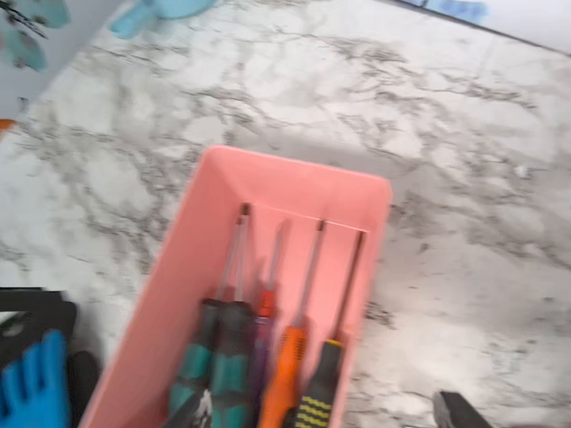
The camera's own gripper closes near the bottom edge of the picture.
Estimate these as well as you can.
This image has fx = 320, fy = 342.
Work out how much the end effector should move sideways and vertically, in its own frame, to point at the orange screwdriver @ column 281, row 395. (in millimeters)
The gripper should go 27 mm left and 122 mm down.
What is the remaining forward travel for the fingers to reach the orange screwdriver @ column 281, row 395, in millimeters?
About 102 mm, forward only.
